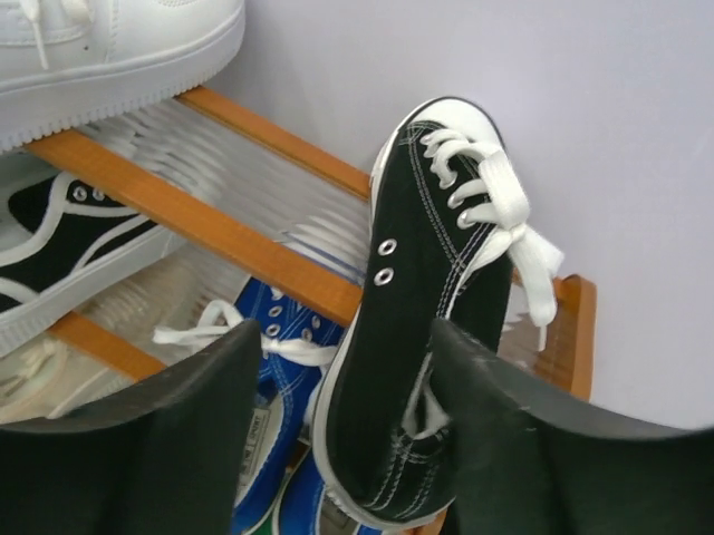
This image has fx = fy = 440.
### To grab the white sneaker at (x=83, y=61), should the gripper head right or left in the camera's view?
left

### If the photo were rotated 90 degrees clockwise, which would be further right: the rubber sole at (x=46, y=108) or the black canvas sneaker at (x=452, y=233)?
the rubber sole

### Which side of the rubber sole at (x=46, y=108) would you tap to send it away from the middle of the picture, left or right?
right

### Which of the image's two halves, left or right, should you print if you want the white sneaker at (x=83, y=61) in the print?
left

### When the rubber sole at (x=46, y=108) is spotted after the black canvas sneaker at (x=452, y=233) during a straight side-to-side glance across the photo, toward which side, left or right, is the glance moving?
left

